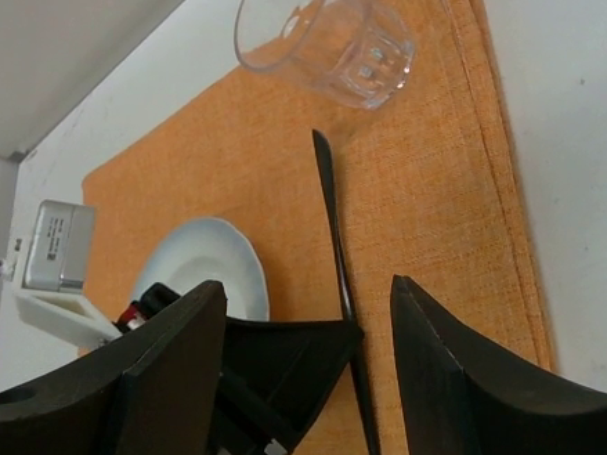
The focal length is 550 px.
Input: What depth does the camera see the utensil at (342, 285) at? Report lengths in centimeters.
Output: about 33.6 centimeters
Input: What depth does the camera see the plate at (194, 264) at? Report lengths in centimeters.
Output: about 42.4 centimeters
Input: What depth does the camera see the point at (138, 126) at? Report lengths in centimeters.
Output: about 61.2 centimeters
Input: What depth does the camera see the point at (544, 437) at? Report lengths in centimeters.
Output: about 4.4 centimeters
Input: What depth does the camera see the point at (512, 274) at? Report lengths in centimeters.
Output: about 26.1 centimeters
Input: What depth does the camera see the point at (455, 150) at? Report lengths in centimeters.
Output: about 30.1 centimeters
